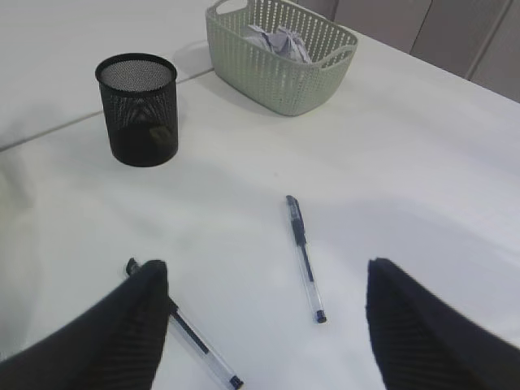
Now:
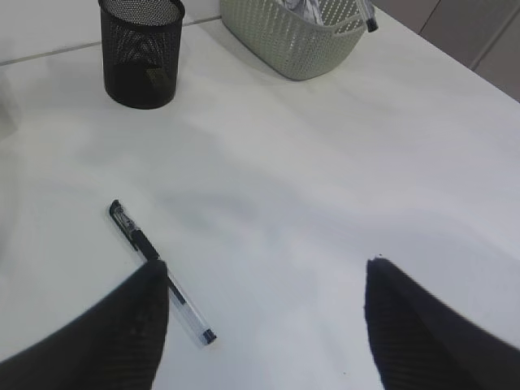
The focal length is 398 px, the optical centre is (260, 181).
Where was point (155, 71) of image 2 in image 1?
[157, 129]
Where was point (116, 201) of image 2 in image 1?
[132, 259]
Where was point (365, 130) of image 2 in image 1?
[366, 154]
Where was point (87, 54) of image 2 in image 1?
[93, 123]
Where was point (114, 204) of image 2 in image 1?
[130, 262]
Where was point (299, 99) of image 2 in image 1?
[297, 134]
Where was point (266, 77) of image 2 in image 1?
[263, 118]
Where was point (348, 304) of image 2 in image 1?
hidden
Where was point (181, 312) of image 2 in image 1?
[206, 362]
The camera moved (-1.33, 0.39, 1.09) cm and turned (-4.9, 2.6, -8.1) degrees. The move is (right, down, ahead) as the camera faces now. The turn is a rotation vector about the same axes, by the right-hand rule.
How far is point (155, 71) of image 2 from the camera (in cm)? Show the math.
In image 1: (157, 129)
Lens distortion: small
Without the rotation = (157, 129) rotated by (4.9, -2.6, 8.1) degrees = (147, 77)
Parallax in x = 147 - 155 = -8 px, too small to triangulate
Estimated depth: about 42.4 cm
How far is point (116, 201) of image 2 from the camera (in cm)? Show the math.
In image 1: (132, 259)
Lens distortion: small
Without the rotation = (132, 259) rotated by (4.9, -2.6, 8.1) degrees = (106, 205)
Parallax in x = 106 - 116 = -10 px
Pixels from centre = 106 - 260 = -154 px
Depth = (focal length * move right - pixels from centre * move ahead) / parallax = (398 * (-1.33) - (-154) * 1.09) / (-10) = (-529.34 - (-167.86)) / (-10) = -361.48 / (-10) = 36.1 cm
